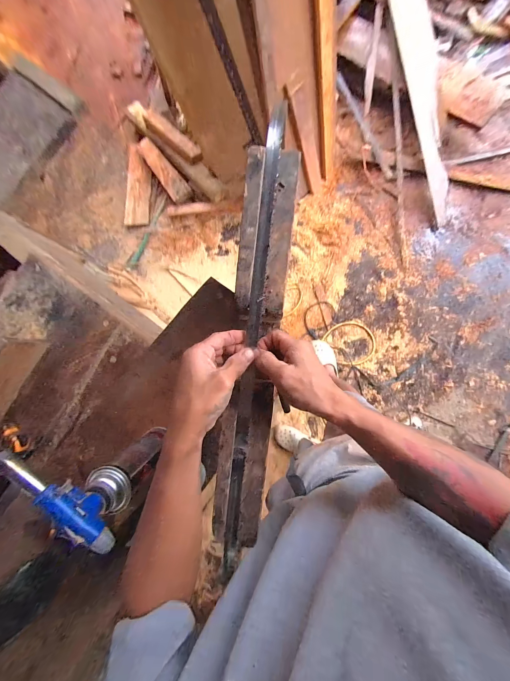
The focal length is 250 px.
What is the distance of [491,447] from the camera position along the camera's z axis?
1.189 m

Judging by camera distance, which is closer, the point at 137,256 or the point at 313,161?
the point at 313,161

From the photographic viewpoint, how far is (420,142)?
121.2 centimetres

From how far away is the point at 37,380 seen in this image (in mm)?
630

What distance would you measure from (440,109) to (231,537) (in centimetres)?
182.5

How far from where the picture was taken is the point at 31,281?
2.110 ft

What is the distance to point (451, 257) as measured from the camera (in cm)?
126.3

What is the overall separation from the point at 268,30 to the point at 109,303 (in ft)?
2.946

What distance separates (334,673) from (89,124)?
2.203 metres

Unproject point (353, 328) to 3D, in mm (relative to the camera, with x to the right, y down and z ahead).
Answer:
(513, -61, 1326)

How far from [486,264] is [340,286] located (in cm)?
68.9

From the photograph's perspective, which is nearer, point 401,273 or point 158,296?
point 401,273

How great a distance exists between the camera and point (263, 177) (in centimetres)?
33.2

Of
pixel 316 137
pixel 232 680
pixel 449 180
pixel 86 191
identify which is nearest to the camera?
pixel 232 680

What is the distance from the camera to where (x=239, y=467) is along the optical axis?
350mm

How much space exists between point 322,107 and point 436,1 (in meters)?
0.892

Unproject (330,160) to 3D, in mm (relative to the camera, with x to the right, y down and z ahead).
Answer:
(374, -890, 1264)

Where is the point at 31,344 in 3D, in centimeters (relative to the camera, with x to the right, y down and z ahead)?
(-52.9, 1.0, 60.4)

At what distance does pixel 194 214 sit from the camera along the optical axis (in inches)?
55.08

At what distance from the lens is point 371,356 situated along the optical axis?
1308 mm

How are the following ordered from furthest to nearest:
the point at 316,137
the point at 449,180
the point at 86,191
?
the point at 86,191
the point at 449,180
the point at 316,137

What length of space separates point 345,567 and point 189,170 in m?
1.653
